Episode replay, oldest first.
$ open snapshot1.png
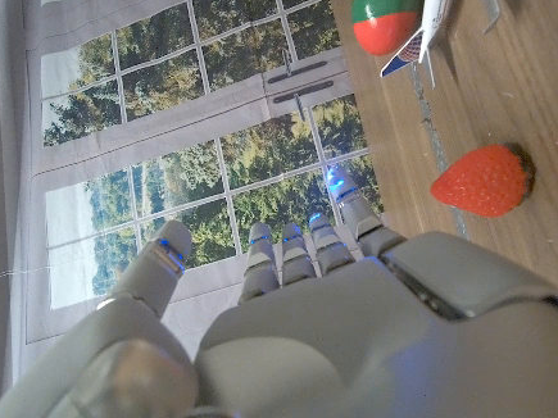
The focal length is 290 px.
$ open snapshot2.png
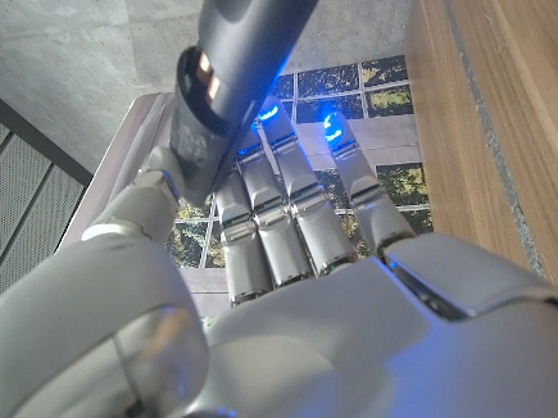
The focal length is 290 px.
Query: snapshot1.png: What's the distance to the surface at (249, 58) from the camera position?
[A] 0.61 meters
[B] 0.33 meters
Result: [A] 0.61 meters
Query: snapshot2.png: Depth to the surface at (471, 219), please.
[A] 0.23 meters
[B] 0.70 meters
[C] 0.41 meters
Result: [C] 0.41 meters
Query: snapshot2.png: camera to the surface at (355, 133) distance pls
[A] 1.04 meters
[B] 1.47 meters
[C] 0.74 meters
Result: [C] 0.74 meters
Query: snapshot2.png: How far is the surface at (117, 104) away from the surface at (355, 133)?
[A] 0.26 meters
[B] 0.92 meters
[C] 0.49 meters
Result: [B] 0.92 meters
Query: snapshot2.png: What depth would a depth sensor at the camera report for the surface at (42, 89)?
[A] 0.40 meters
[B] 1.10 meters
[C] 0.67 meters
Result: [B] 1.10 meters
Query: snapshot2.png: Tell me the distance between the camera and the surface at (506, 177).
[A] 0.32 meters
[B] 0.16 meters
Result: [A] 0.32 meters
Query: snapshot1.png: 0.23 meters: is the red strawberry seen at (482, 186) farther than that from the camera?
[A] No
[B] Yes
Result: [A] No
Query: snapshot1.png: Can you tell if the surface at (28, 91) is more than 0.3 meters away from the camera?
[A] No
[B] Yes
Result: [B] Yes
